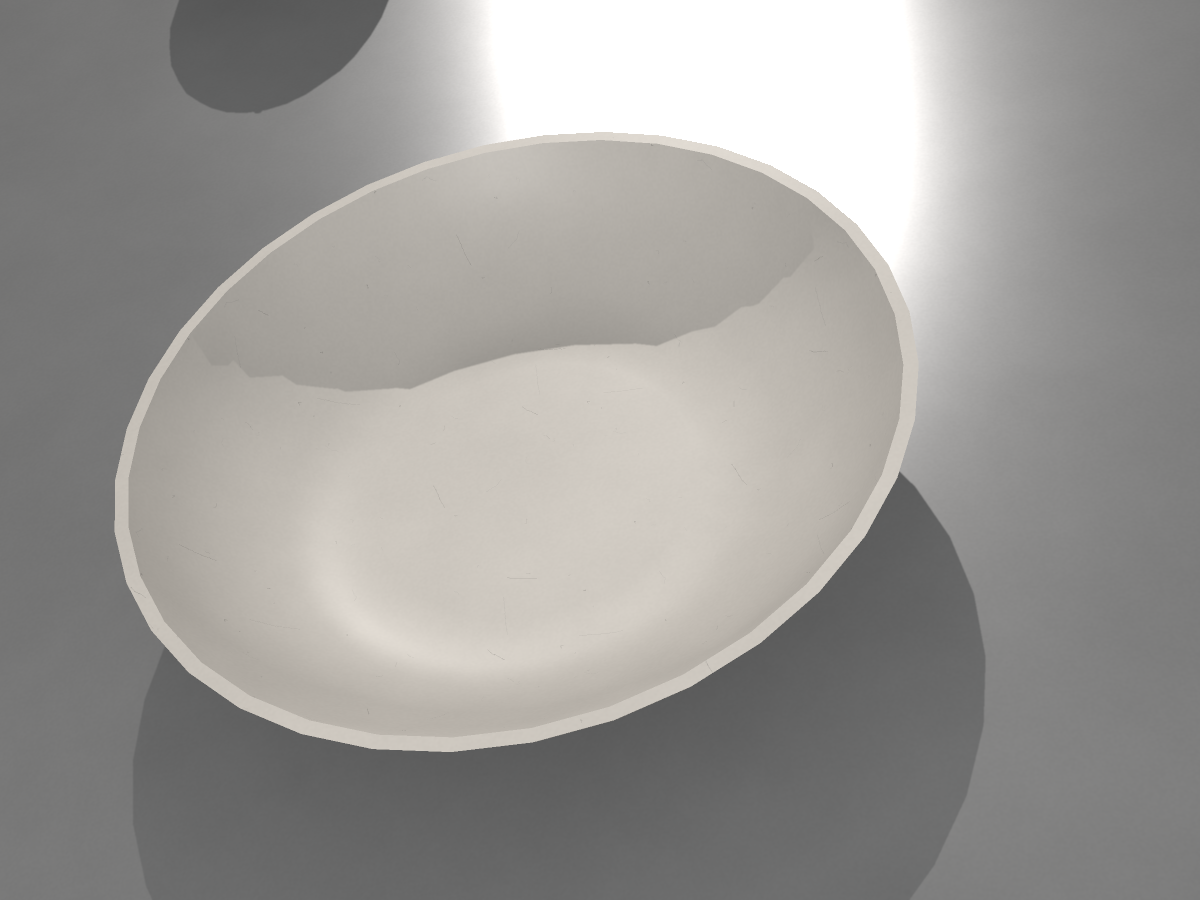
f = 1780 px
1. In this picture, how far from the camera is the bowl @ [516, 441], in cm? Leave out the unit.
39.8
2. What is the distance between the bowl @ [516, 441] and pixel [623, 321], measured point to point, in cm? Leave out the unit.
4.0
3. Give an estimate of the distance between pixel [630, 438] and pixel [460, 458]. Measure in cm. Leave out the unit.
3.9
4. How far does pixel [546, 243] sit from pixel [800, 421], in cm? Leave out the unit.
8.4
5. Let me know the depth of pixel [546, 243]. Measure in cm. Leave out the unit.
42.4
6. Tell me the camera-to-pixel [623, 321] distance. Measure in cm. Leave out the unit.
41.4
